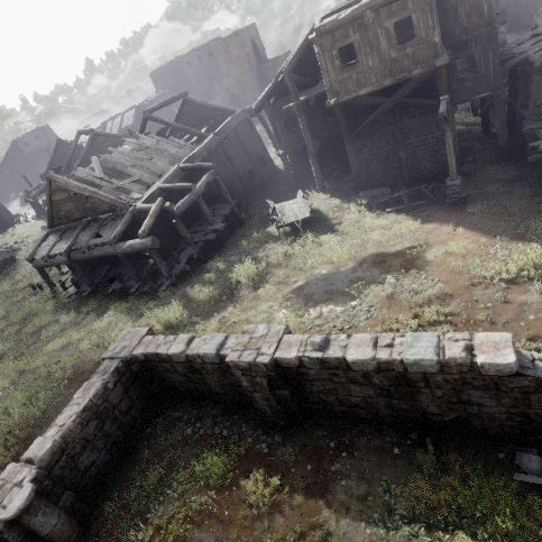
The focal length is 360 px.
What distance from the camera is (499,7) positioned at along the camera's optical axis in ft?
172

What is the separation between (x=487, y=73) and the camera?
17255 mm

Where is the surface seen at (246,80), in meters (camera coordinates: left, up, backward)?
(3.23, 24.26, -46.31)

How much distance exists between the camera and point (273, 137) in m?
31.7

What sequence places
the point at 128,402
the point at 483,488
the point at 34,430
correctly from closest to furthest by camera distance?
the point at 483,488 → the point at 128,402 → the point at 34,430

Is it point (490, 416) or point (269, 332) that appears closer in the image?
point (490, 416)

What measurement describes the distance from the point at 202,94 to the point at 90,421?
61.8m

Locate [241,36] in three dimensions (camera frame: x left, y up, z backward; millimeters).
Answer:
(3576, 28087, -43708)

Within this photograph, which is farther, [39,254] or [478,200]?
[39,254]

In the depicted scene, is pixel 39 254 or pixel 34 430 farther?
pixel 39 254

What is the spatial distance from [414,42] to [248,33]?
122ft

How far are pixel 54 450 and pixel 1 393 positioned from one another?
23.6ft

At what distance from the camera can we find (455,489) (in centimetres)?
714

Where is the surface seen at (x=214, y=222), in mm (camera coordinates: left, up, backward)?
(3332, 2814, -21107)

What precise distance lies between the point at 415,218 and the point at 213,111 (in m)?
19.8

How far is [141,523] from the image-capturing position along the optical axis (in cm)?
846

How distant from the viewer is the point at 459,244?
13971mm

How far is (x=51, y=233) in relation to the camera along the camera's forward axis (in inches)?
934

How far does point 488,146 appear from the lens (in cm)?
2156

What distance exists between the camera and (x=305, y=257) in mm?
17126

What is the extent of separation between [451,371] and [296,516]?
4.46 metres

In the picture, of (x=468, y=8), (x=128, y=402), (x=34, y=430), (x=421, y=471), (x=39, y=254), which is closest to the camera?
(x=421, y=471)

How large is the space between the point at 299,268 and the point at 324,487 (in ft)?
32.6
